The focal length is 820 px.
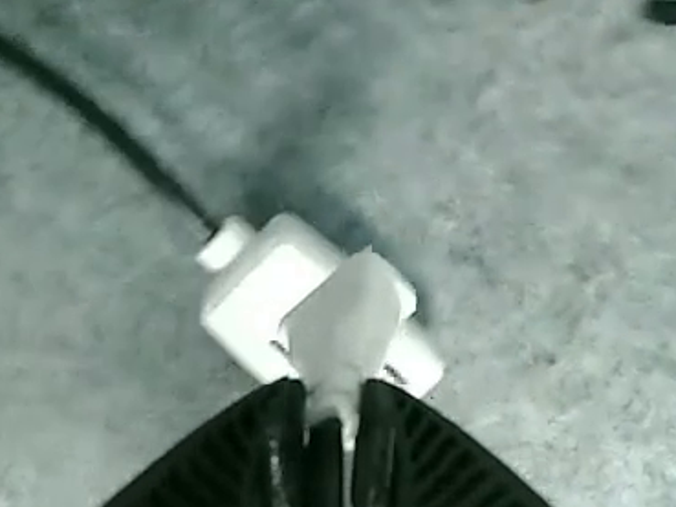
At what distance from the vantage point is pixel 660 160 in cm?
18.0

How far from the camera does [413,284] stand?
0.190 metres

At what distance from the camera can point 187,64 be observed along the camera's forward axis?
0.179m

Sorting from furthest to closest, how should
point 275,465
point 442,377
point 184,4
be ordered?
point 442,377, point 184,4, point 275,465

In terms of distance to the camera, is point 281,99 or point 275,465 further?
point 281,99

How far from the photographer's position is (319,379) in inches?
4.93

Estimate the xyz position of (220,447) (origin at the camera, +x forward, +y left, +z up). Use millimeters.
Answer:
(107, 15, -25)

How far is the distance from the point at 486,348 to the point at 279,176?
0.207 feet

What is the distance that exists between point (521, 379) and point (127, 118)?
108 mm

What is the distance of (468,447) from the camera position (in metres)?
0.110

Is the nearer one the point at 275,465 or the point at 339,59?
the point at 275,465

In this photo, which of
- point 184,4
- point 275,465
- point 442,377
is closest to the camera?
point 275,465

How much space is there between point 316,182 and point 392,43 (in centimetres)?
3.5

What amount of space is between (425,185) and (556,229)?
31mm

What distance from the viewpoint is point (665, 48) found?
173mm

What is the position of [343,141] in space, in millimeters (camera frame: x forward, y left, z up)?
(182, -1, 25)

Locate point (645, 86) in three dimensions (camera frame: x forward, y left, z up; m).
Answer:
(0.176, -0.067, 0.036)

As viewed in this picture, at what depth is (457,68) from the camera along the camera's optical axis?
0.580 ft

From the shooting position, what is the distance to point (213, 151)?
0.603ft

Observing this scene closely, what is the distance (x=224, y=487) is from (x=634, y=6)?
0.431ft

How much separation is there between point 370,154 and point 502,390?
65mm

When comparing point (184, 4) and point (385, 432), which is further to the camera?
point (184, 4)

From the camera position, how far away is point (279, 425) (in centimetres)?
11.2
